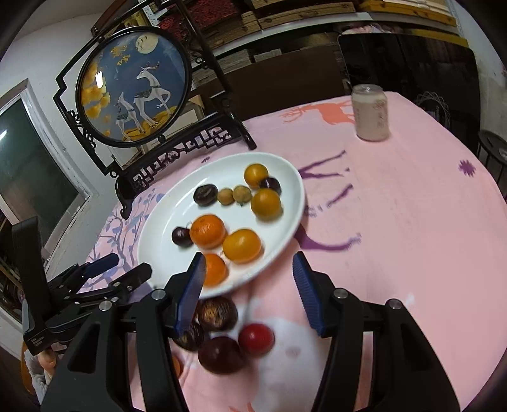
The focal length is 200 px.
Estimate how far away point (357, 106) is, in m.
0.251
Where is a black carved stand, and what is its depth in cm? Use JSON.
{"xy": [136, 88], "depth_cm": 33.0}
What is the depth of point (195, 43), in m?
0.305
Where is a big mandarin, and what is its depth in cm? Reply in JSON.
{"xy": [208, 230], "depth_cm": 22.7}
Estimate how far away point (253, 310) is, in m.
0.174
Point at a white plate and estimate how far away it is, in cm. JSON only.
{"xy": [165, 228], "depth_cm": 30.8}
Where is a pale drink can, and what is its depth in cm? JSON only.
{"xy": [371, 112], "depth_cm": 23.7}
